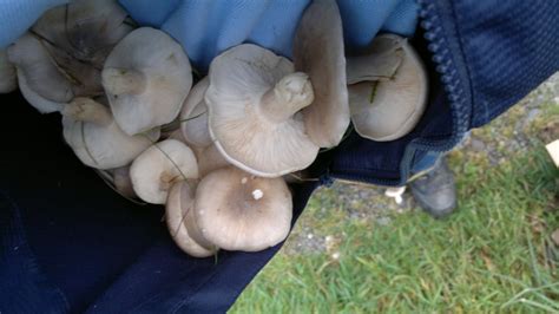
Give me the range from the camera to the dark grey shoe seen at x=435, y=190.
215.8 centimetres.
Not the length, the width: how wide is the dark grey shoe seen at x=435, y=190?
9.4 centimetres.
